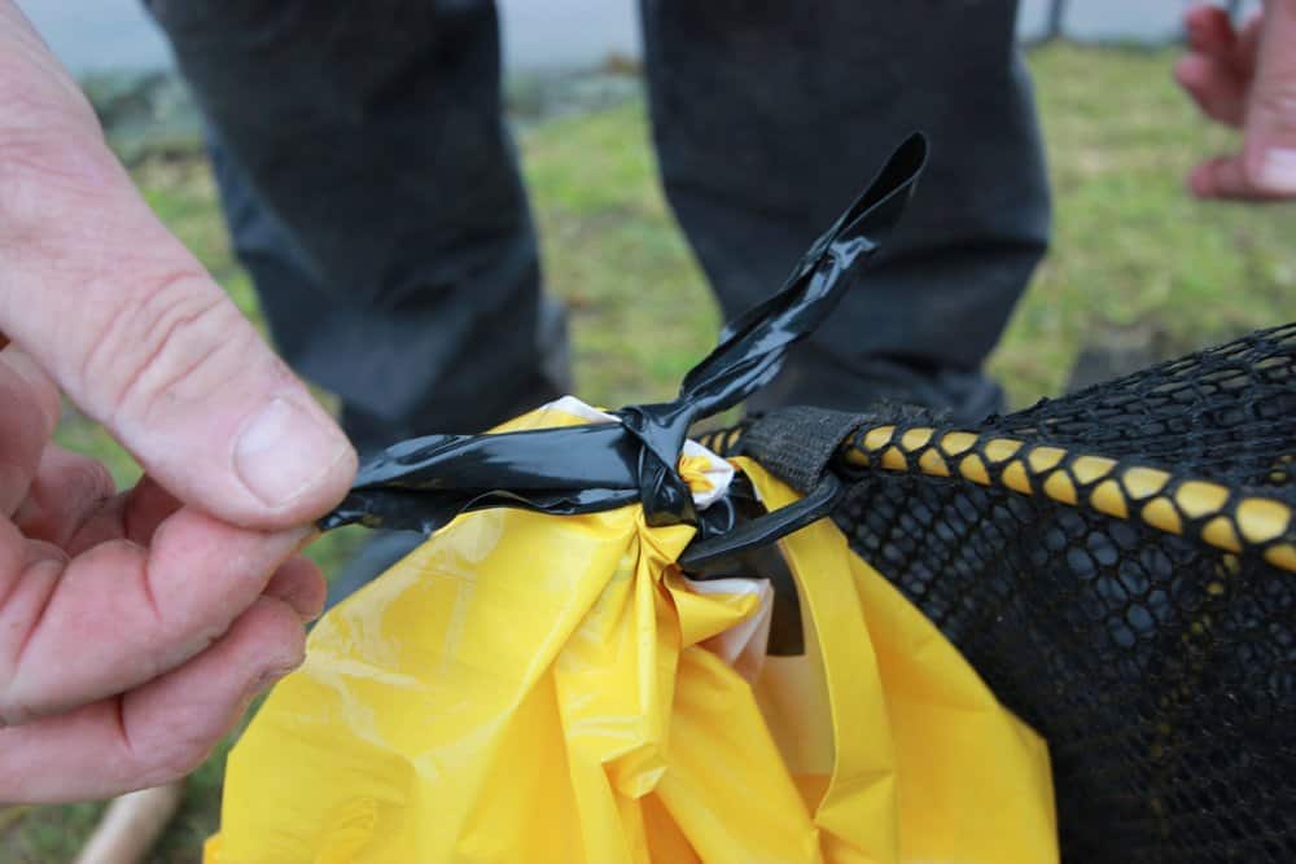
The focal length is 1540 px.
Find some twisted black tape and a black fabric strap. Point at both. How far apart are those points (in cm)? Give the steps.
Twisted black tape: at (640, 430), depth ≈ 24.5 cm
Black fabric strap: at (798, 442), depth ≈ 25.1 cm
Offset across the image ≈ 2.6 cm
Depth offset = 25.1 − 24.5 = 0.6 cm
Total distance = √(offset across the image² + depth offset²) = √(2.6² + 0.6²) = 2.7 cm
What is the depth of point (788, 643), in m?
0.282
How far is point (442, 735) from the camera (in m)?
0.243
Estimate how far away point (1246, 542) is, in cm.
20.4
